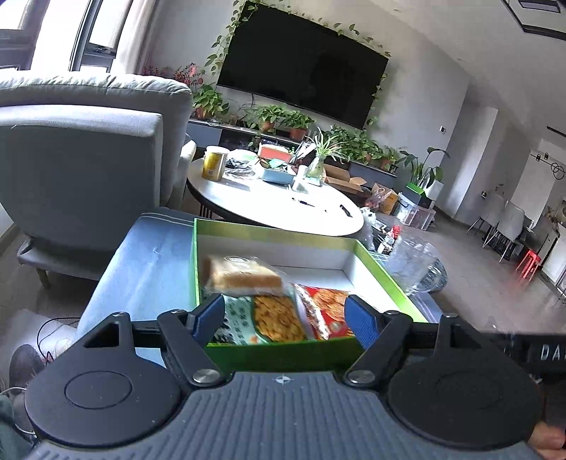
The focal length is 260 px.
The scene depth at the surface at (236, 274) is 0.3 m.
The difference in camera distance, the surface at (485, 260) minus the surface at (296, 99), is 0.5 m.
By my estimate, the surface at (273, 172) is 1.1 m from the camera.
A string stretched from the surface at (236, 274) to the surface at (150, 51) would measure 2.5 m.
The z-distance from the camera to the surface at (150, 51) is 1.7 m.
Along the optical axis, the surface at (391, 173) lies beyond the surface at (174, 358) by 2.7 m.
The straight-line distance between the surface at (174, 358) and the surface at (273, 172) is 1.0 m.
